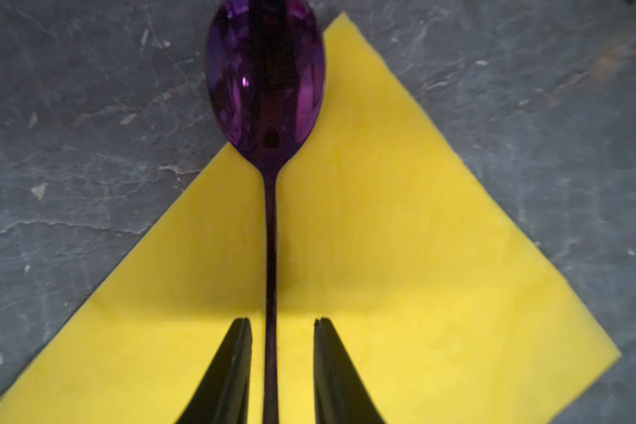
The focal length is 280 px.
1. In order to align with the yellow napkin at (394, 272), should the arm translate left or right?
right
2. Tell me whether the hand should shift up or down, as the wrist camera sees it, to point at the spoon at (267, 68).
up
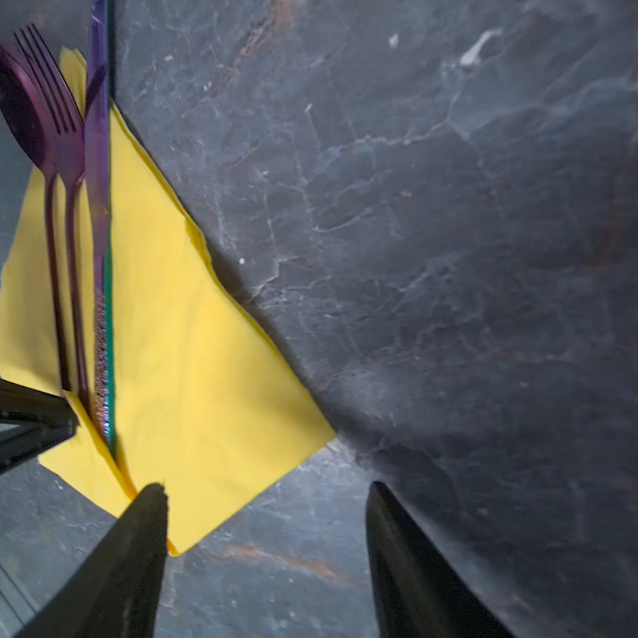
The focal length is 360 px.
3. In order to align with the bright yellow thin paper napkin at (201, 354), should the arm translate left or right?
left
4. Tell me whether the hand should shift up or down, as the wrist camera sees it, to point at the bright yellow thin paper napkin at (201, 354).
up
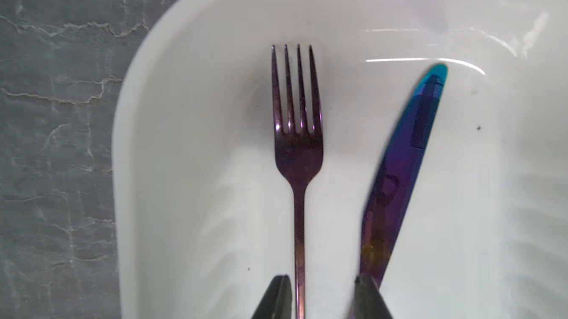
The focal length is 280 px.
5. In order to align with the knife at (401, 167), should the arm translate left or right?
right
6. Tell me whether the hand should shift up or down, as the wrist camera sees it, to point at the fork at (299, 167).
up
